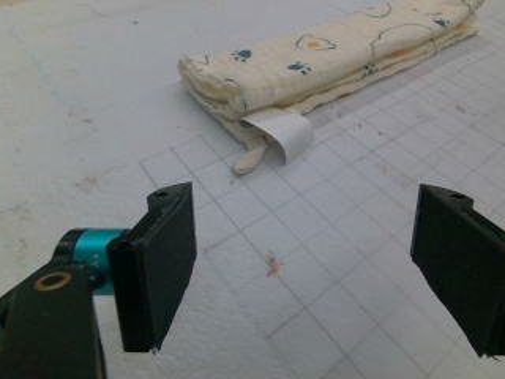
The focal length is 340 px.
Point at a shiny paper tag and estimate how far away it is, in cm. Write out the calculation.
Location: (281, 133)
Edges: (266, 110), (305, 149)
Size in pixels = sqrt((305 - 266)^2 + (149 - 110)^2) = 55 px
True size: about 3.3 cm
Depth = focal length * true size / size in pixels = 340 * 3.3 / 55 = 20.4 cm
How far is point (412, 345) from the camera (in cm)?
13.7
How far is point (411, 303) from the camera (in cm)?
14.9
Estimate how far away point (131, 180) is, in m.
0.185
